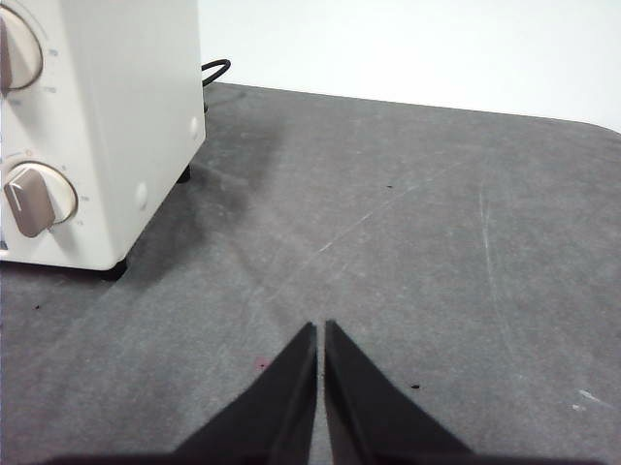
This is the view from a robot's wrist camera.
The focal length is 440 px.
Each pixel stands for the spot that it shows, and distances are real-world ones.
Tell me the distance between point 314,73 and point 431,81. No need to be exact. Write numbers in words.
Seventeen centimetres.
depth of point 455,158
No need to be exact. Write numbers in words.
Fifty-three centimetres.
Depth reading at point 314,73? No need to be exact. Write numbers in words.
Sixty-six centimetres.
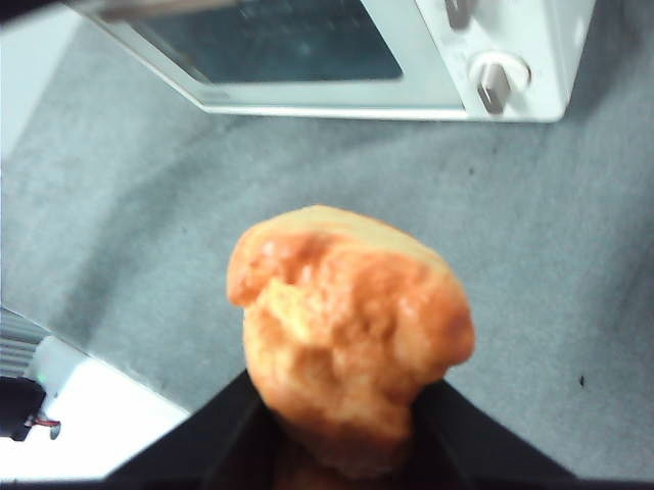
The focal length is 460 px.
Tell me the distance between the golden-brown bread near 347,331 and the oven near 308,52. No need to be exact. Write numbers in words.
Thirty centimetres.
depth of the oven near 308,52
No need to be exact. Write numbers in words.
Thirty-four centimetres.
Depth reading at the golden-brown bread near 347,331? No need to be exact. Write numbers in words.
Eight centimetres.
